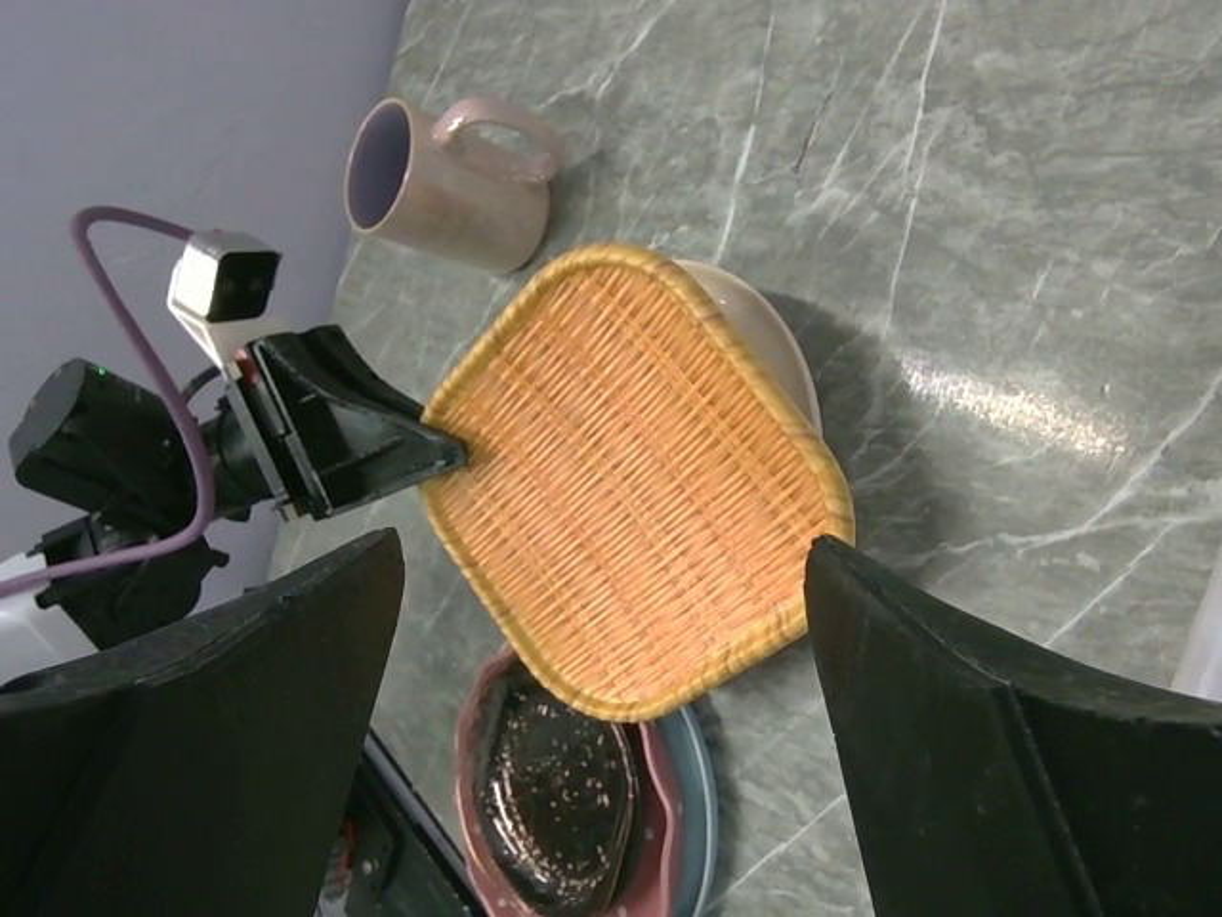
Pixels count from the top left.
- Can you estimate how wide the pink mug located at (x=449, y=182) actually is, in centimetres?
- 13.6 cm
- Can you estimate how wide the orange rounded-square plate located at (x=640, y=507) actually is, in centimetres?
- 20.7 cm
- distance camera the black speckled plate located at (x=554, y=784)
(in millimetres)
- 446 mm
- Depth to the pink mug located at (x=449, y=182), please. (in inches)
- 18.6 in
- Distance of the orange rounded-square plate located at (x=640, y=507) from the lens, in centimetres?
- 35.9 cm
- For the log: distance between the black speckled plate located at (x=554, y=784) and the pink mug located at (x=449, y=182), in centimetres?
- 37.6 cm
